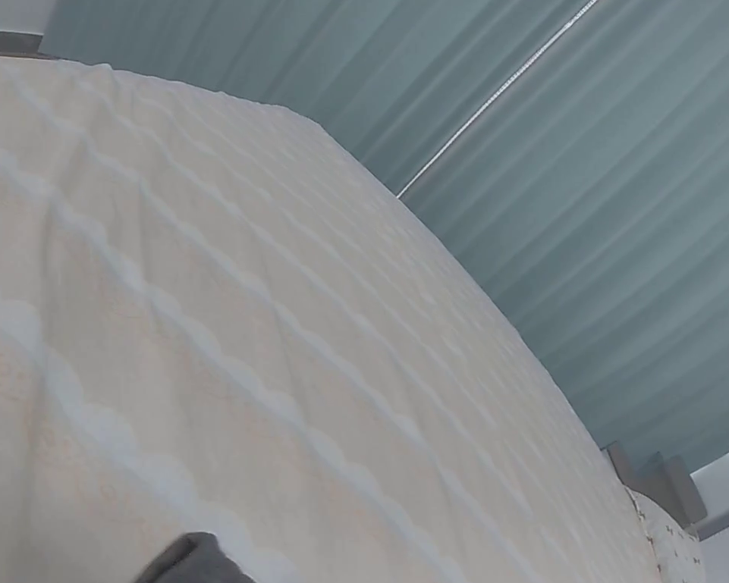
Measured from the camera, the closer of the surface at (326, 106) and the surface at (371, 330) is the surface at (371, 330).
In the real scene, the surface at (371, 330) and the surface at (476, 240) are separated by 1.14 m, point to point.
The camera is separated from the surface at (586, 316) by 1.40 m.
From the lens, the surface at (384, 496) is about 0.20 m away.
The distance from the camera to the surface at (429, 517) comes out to 0.22 m.
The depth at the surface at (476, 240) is 1.39 m.
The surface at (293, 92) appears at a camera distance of 1.34 m.
